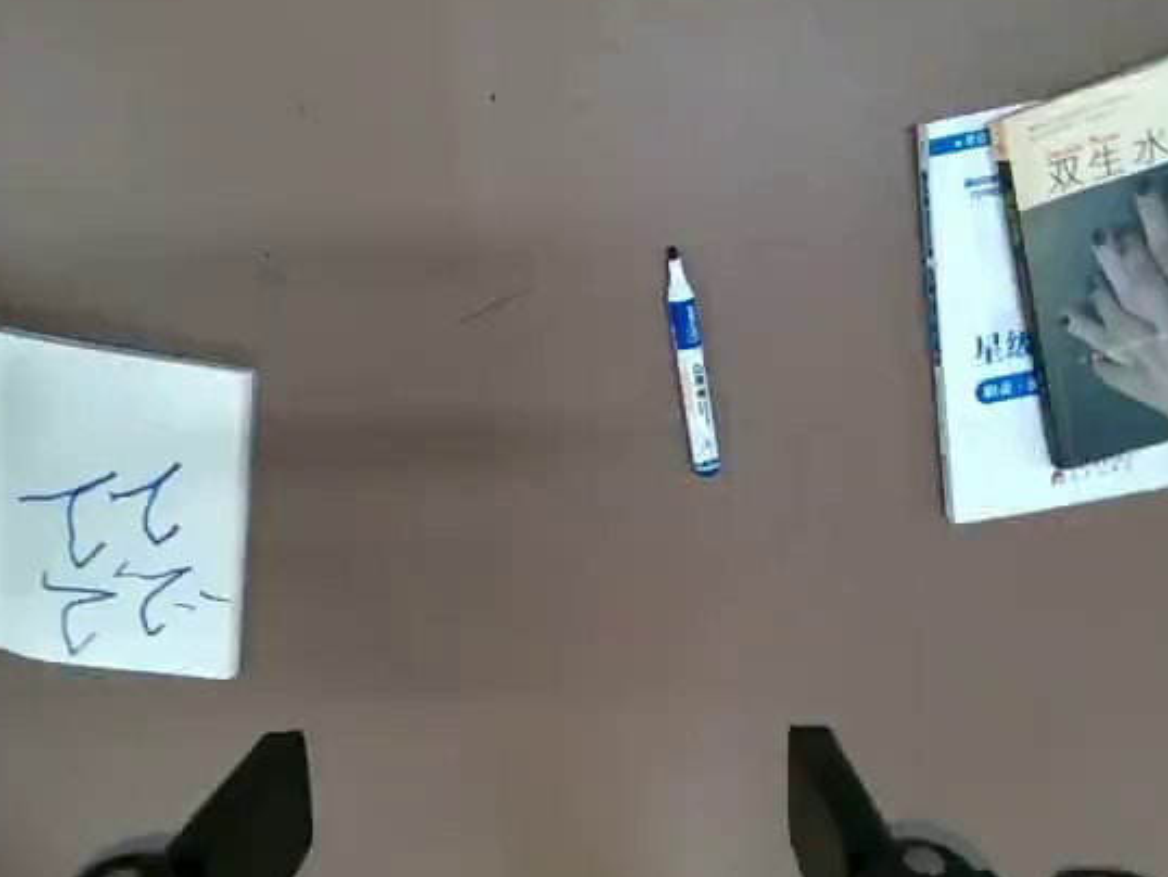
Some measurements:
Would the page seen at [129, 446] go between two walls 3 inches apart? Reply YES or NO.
NO

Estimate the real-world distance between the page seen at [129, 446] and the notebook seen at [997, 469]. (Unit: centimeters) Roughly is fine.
approx. 52 centimeters

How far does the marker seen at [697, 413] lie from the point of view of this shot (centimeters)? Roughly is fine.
approx. 49 centimeters

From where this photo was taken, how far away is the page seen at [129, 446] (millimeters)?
approx. 503 millimeters

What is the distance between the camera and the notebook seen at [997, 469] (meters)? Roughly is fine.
approx. 0.51 meters

